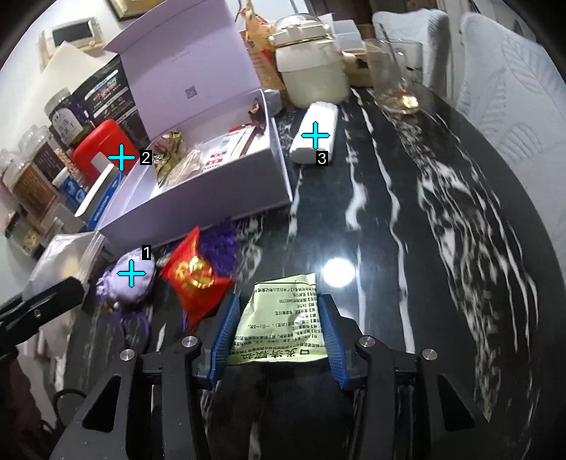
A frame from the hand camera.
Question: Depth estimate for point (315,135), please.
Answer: 21.3 cm.

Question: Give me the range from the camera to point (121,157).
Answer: 26.3 cm.

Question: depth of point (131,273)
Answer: 17.3 cm.

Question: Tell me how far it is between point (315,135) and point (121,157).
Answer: 29.6 cm.

